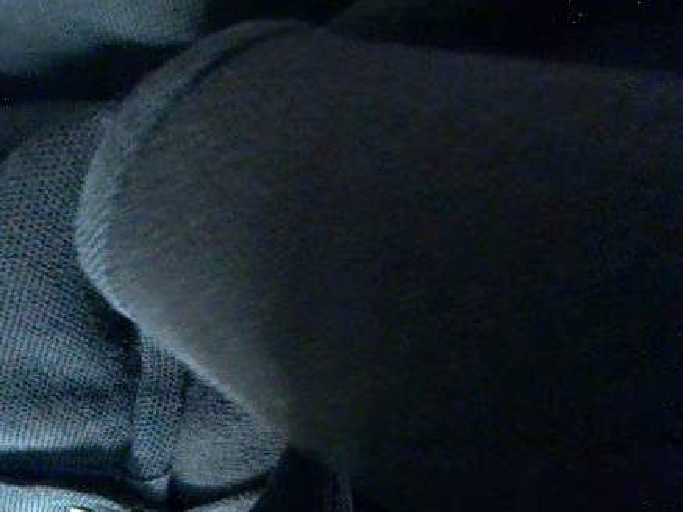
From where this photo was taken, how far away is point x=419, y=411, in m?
I'd estimate 0.063 meters.
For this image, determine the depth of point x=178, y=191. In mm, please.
Approximately 74 millimeters.
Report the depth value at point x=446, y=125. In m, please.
Somewhere near 0.065 meters.
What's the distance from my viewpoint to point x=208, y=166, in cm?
Around 7.3 centimeters.
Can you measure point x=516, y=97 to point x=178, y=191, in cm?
They're about 4.8 centimeters apart.
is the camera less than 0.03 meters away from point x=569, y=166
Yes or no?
no
